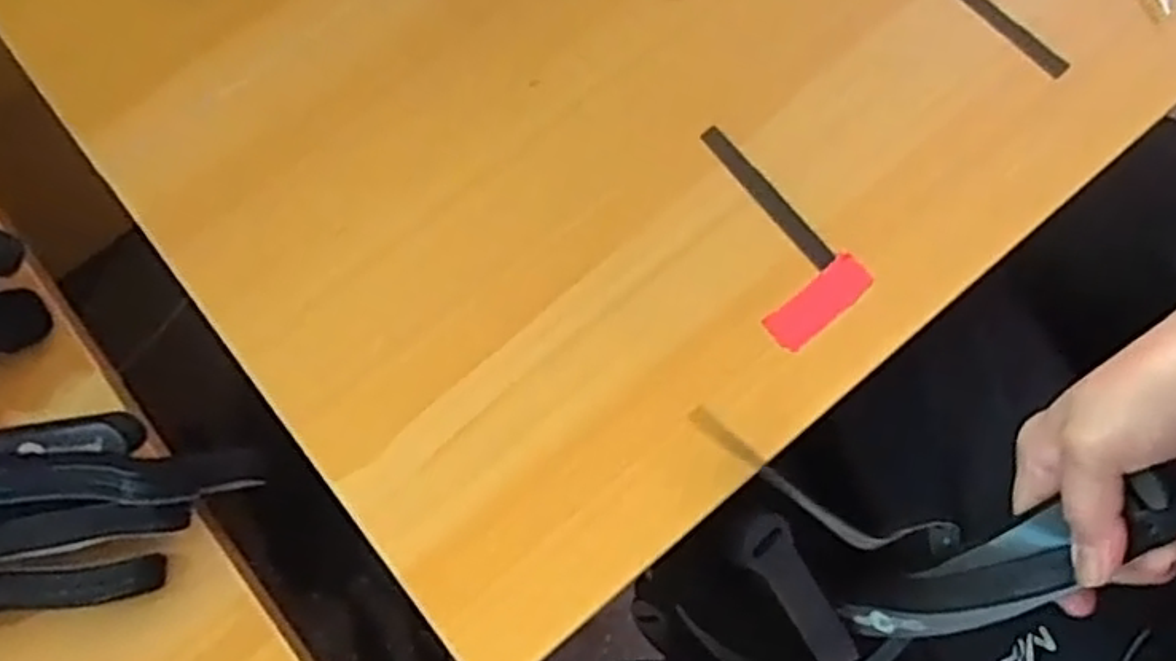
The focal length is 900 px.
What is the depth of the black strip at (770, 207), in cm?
40.1
